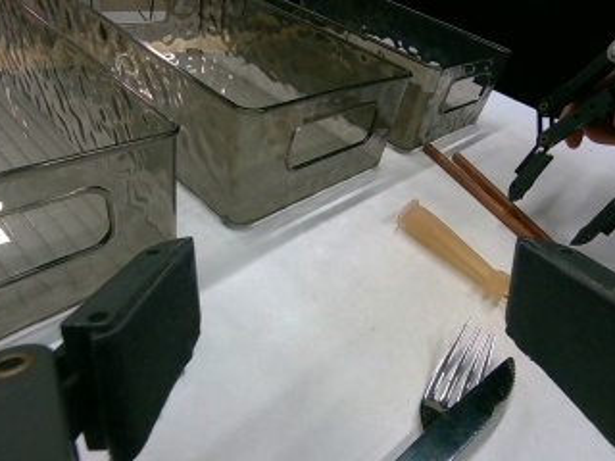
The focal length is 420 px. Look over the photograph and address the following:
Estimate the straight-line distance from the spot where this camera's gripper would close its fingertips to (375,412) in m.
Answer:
0.096

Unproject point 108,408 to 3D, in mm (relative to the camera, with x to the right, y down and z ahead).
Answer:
(-31, 28, 66)

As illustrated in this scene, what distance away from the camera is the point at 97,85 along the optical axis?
0.219 metres

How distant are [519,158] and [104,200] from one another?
374 mm

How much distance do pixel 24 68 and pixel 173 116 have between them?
136mm

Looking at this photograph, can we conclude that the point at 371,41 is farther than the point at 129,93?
Yes

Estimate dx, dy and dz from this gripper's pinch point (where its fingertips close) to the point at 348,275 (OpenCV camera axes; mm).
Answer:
(10, 18, 123)

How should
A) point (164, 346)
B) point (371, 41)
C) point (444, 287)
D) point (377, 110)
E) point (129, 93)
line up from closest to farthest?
point (164, 346) < point (129, 93) < point (444, 287) < point (377, 110) < point (371, 41)

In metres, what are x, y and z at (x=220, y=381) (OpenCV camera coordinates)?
(-0.036, 0.063, 0.175)

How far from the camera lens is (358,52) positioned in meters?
0.316

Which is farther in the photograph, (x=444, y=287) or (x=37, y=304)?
(x=444, y=287)

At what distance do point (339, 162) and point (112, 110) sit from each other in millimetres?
141

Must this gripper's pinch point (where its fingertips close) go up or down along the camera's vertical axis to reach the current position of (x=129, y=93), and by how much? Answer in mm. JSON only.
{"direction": "up", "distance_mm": 72}

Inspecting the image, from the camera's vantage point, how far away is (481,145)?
0.410 m

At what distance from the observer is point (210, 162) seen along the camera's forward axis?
23.5 cm

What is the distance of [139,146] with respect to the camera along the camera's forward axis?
0.538ft

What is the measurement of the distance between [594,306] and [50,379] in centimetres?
8.8

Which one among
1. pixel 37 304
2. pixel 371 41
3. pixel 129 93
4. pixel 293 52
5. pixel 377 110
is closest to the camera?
pixel 37 304

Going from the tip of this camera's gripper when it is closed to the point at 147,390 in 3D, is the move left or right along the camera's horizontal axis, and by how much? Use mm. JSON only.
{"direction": "left", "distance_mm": 41}

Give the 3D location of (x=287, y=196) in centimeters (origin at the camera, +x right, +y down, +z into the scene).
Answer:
(-1.2, -2.1, 26.4)

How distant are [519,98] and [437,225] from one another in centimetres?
48.8

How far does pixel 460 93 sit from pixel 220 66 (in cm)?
23.9

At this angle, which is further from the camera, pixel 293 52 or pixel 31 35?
pixel 293 52

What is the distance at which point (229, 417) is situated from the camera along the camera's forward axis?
16.5 centimetres

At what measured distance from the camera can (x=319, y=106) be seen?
233 mm

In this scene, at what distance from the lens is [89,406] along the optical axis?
67 mm

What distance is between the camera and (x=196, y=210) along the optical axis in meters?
0.255
